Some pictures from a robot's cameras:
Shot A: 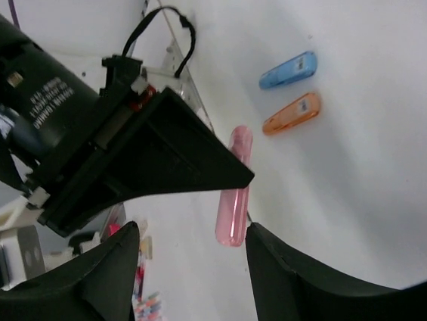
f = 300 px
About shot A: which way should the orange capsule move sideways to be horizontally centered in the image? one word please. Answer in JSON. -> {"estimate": "left"}
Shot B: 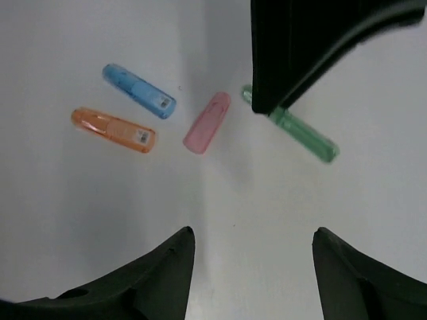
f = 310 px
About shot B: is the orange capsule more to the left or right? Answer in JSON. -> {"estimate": "left"}
